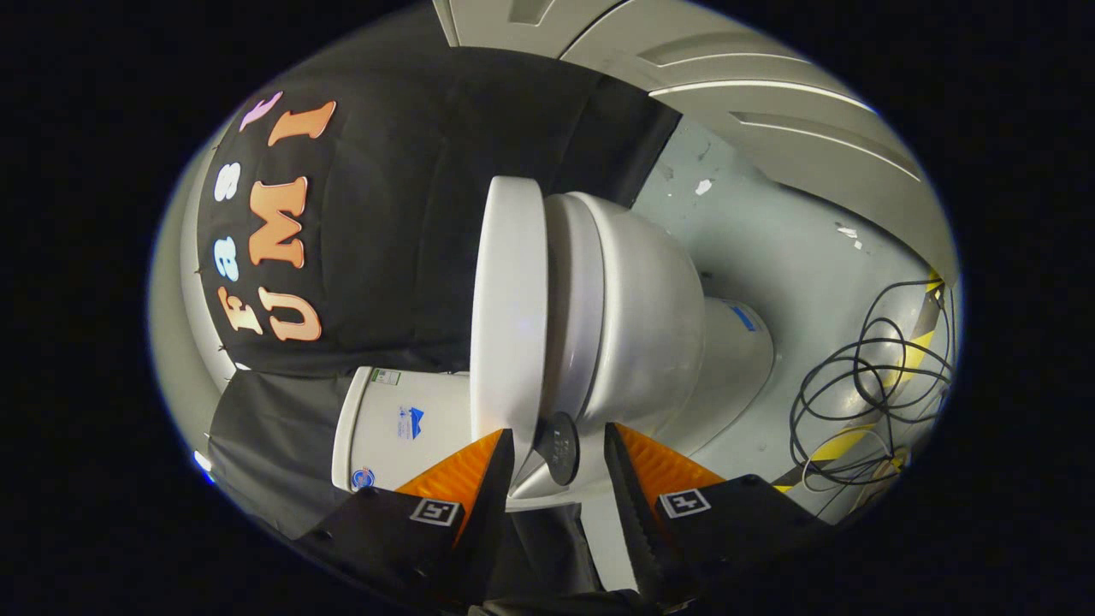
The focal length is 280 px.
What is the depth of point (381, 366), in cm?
120.5
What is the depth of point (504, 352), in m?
0.138
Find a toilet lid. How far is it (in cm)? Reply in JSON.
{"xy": [511, 268], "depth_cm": 14.6}
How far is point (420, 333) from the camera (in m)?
1.184
